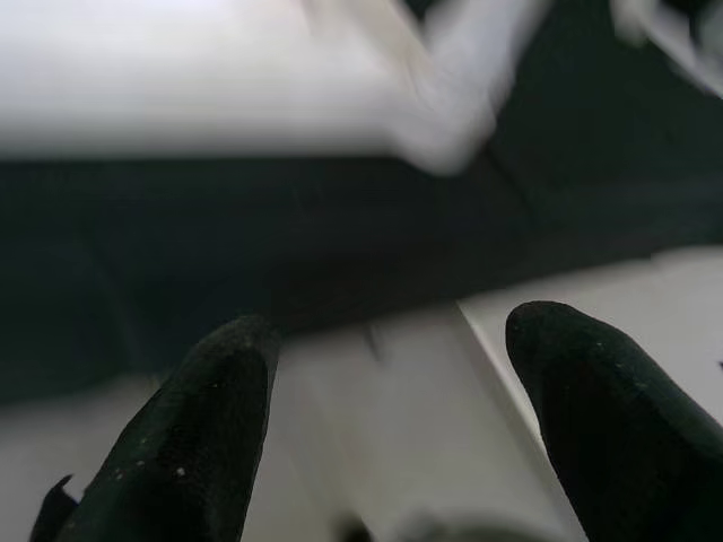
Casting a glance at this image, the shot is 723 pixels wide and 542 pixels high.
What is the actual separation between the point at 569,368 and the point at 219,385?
5.8 centimetres

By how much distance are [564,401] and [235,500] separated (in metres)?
0.058

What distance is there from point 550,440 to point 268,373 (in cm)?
5.6

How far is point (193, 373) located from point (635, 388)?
0.066 meters

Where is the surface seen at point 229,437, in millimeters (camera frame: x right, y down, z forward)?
(-21, 26, 72)

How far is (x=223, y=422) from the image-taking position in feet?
0.226

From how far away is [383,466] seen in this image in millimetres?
815

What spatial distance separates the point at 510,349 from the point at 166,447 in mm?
72

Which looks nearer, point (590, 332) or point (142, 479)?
point (142, 479)

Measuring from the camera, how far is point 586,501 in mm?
74

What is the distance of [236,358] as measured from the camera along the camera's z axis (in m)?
0.079

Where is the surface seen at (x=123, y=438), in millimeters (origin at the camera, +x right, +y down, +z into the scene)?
(-34, 24, 65)

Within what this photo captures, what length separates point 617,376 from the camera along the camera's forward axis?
68 millimetres

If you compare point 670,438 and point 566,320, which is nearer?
point 670,438

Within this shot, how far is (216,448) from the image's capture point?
67 mm

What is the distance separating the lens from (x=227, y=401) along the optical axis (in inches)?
2.82

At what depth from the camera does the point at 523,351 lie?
0.308ft

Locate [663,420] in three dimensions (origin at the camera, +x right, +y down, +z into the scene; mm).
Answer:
(39, 20, 61)

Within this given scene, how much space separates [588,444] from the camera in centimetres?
7.3
